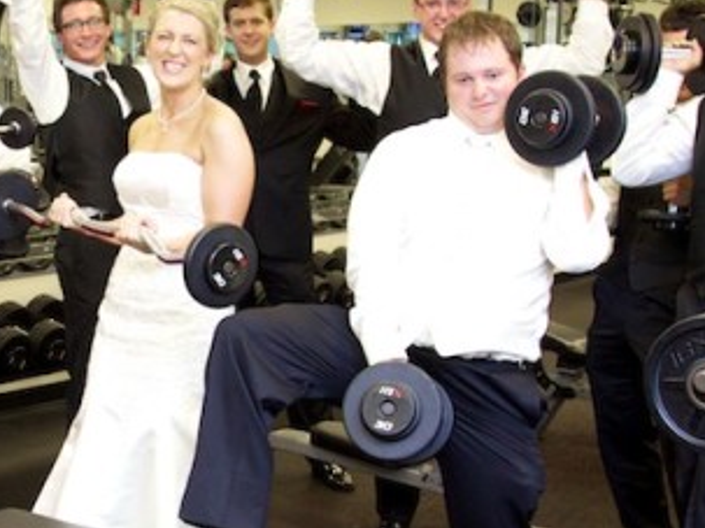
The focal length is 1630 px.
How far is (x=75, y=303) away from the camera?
395 centimetres

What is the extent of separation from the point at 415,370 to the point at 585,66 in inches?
67.6

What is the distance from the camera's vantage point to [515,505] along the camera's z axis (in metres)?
3.01

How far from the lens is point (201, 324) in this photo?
3294 millimetres

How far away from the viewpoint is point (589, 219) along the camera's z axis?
297cm

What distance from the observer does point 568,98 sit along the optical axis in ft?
9.04

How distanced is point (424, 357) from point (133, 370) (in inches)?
25.2

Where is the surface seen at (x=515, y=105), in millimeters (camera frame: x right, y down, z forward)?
(262, -259, 2788)

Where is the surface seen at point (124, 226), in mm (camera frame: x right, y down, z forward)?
(-432, -72, 3080)

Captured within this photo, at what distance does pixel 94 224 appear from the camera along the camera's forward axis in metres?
3.02

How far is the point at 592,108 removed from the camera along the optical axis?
276cm

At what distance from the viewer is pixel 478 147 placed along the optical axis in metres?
2.98

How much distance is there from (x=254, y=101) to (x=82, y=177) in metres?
0.66

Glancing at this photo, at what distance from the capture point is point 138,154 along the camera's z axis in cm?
336

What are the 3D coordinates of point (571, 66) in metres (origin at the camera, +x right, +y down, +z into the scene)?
(0.54, -0.49, 4.28)
